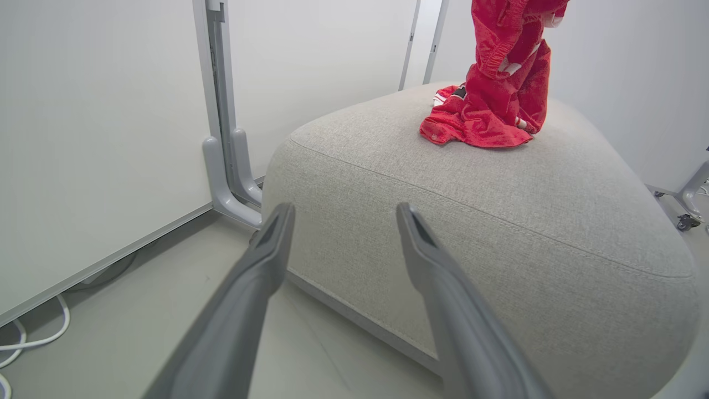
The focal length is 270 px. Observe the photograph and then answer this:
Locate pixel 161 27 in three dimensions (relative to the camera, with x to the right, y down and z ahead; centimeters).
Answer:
(-33.0, -28.1, 44.4)

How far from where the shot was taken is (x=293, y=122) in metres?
0.84

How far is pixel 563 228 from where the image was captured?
0.870ft

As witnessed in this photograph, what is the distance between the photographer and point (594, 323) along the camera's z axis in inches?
9.61

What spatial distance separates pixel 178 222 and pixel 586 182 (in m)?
0.75

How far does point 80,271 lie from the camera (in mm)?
456

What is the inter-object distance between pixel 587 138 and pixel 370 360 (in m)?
0.55

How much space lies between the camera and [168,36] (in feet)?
1.50

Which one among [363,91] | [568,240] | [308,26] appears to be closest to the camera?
[568,240]

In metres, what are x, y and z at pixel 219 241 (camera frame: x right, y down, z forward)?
(-0.338, 0.125, 0.670)

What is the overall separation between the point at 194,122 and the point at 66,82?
8.40 inches

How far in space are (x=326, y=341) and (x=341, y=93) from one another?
838 millimetres

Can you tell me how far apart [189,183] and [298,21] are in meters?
0.50

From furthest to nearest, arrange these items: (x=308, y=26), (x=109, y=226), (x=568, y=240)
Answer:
(x=308, y=26), (x=109, y=226), (x=568, y=240)

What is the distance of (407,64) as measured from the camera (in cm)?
139.0

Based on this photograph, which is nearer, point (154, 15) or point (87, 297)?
point (154, 15)

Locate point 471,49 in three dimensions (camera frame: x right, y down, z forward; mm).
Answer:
(520, -636, 1185)

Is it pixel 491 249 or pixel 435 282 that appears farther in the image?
pixel 491 249

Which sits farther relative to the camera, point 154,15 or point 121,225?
point 121,225

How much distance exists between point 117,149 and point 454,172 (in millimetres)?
546

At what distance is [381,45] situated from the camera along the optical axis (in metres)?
1.16

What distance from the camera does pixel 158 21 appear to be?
0.44 meters

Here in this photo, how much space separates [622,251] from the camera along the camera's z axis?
9.69 inches
